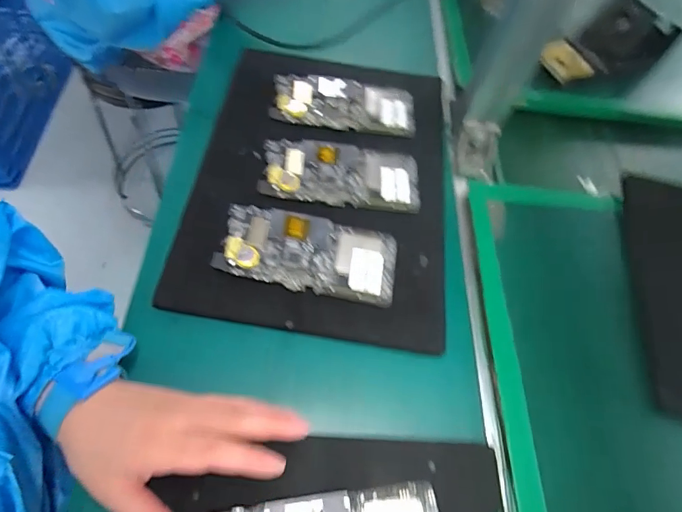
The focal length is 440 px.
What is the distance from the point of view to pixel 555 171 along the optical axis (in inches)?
22.43

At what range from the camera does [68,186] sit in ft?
3.879

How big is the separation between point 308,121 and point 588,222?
301 mm

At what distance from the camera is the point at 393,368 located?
14.56 inches

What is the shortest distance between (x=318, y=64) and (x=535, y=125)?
0.881 ft

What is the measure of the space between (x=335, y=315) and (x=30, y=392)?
22.8 cm

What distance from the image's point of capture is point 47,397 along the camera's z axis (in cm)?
27.6

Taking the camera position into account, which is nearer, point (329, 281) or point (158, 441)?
point (158, 441)

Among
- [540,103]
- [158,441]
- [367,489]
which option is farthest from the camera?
[540,103]

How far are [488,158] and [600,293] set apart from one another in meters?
0.172

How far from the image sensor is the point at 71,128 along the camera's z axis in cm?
111.7

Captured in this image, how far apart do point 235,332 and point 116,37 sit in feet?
1.531

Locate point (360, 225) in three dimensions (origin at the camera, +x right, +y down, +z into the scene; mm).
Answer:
(17, -29, 417)

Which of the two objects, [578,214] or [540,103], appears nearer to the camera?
[578,214]

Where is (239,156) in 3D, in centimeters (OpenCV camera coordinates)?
(-10.6, -10.3, 44.8)

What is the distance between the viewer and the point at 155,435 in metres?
0.256

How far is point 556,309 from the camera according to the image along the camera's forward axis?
0.420 meters

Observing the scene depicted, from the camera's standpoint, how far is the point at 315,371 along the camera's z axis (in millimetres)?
365

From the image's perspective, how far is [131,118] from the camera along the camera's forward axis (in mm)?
1093

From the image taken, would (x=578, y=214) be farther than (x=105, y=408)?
Yes

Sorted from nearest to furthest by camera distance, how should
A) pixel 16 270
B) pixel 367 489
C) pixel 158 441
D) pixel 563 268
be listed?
pixel 158 441 → pixel 367 489 → pixel 16 270 → pixel 563 268

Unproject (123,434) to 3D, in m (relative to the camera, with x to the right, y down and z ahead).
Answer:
(-0.134, 0.110, 0.260)

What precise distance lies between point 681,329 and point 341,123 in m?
0.375
